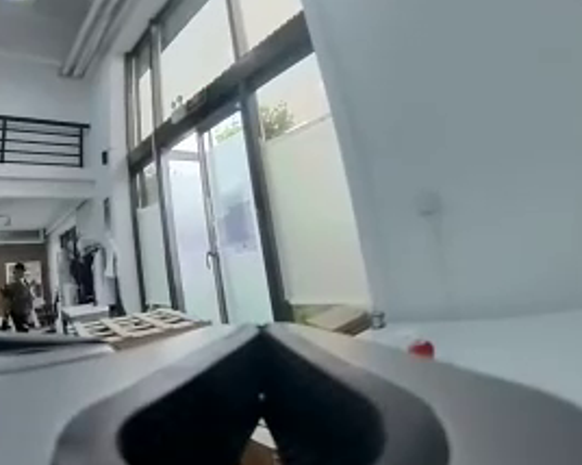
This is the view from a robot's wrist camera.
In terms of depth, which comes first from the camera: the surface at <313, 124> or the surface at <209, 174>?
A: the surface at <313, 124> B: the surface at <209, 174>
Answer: A
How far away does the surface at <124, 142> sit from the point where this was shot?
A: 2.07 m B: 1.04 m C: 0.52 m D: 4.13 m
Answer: D
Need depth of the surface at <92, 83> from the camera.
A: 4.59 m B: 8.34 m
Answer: A
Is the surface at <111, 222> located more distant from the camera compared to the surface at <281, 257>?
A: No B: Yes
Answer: B
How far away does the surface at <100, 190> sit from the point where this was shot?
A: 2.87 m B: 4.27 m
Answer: B
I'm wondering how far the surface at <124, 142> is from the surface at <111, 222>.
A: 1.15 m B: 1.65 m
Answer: A
